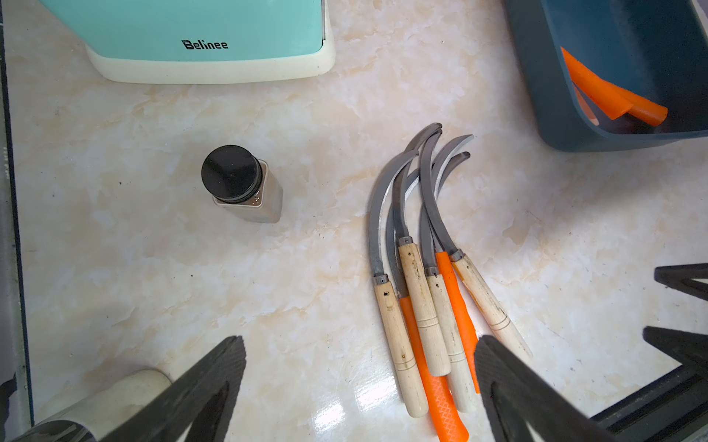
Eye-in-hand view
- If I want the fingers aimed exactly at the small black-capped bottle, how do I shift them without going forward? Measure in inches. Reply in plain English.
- 3.5 inches left and 0.7 inches up in the tool frame.
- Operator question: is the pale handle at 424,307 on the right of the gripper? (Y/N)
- Y
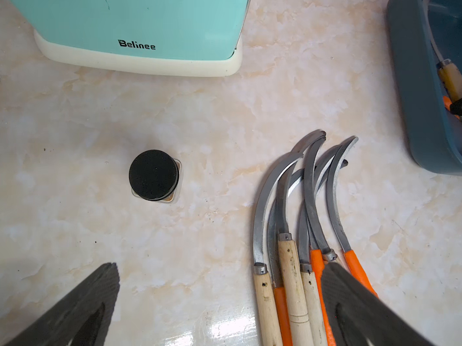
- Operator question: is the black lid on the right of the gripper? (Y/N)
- N
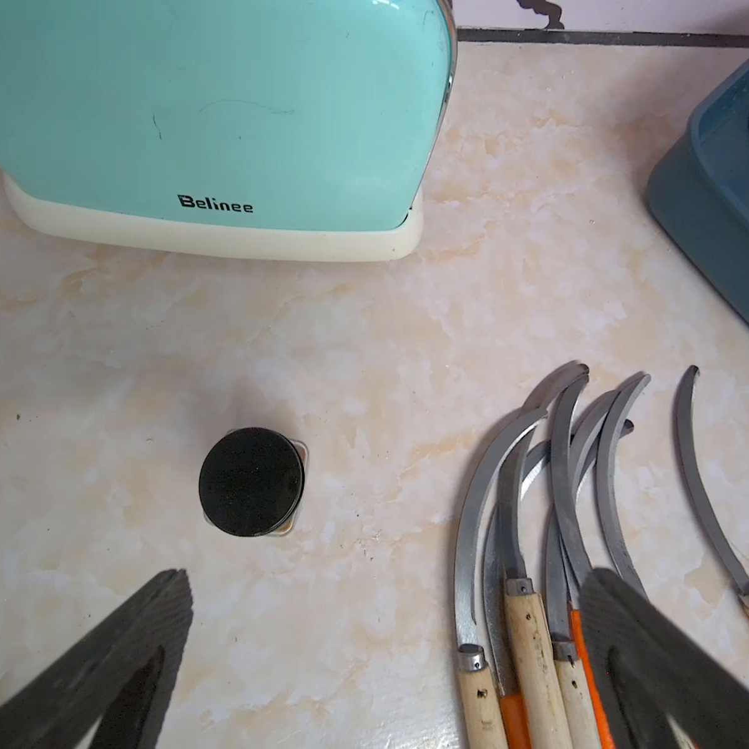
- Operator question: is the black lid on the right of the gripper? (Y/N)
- N
